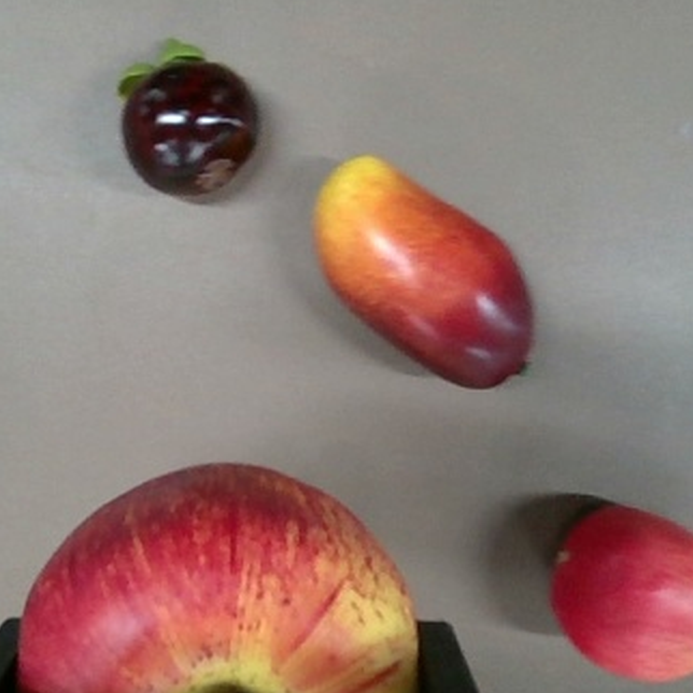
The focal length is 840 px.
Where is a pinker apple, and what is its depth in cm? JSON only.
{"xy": [646, 603], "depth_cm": 36.0}
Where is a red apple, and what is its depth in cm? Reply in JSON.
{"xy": [216, 648], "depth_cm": 12.5}
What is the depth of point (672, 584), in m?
0.360
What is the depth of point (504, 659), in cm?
43.7
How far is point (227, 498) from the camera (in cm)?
13.7
